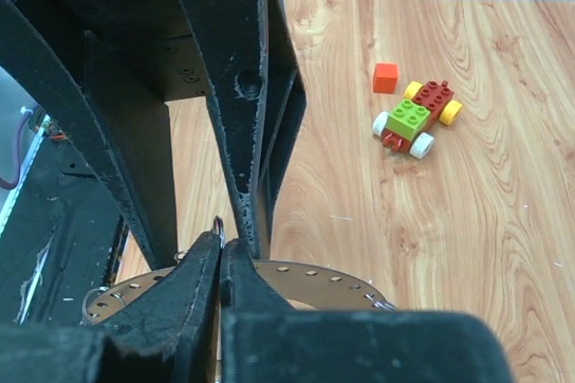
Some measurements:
which way to nudge the arm for the toy brick car near (x=402, y=124), left or right
Use a full sentence.
=> The side of the gripper that the toy brick car near (x=402, y=124) is on is the right.
remaining gripper advance to the toy brick car near (x=402, y=124)? Use a full sentence.
=> Only counting the approach direction, the toy brick car near (x=402, y=124) is forward of the fingertip plane by 26.9 centimeters.
